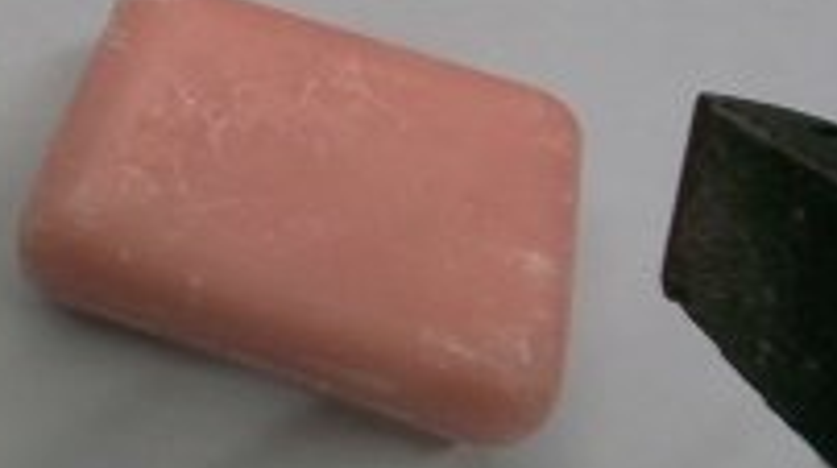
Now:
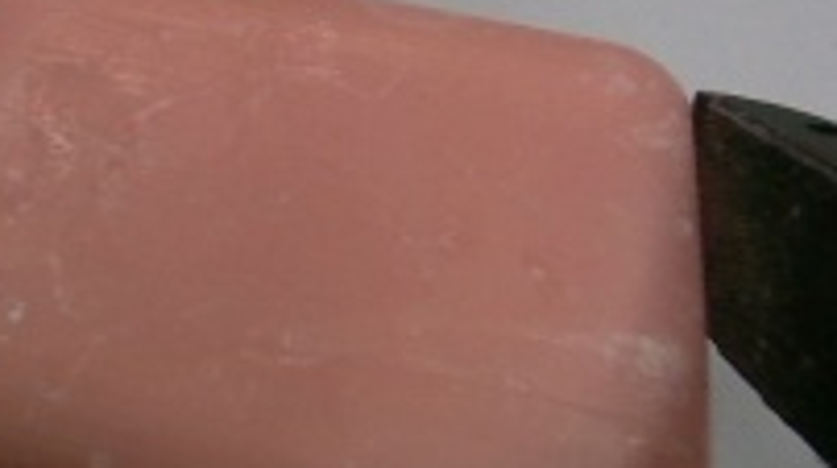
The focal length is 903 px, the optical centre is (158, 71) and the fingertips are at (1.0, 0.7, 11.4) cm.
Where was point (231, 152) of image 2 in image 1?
[282, 118]
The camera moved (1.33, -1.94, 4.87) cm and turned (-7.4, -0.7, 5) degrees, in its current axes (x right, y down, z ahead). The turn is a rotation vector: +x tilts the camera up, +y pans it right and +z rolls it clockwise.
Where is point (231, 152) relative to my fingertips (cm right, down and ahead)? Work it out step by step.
Same point in image 1: (282, 118)
Lens distortion: small
Without the rotation = (282, 118) rotated by (7.4, 0.7, -5) degrees = (292, -10)
Parallax in y = -10 - 152 = -162 px
Pixels from centre = -10 - 71 = -81 px
Depth = (focal length * move down - pixels from centre * move ahead) / parallax = (903 * (-1.94) - (-81) * 4.87) / (-162) = (-1751.82 - (-394.47)) / (-162) = -1357.35 / (-162) = 8.4 cm
Right of the camera = (x - centre x) * depth / focal length = (231 - 158) * 8.4 / 903 = 0.7 cm
Down from the camera = (y - centre y) * depth / focal length = (152 - 71) * 8.4 / 903 = 0.8 cm
Offset = (right, down, depth) - fingertips = (0.7, 0.8, 8.4) - (1.0, 0.7, 11.4) = (-0.3, 0.1, -3.0) cm
Would the fingertips close on that exact spot? maybe
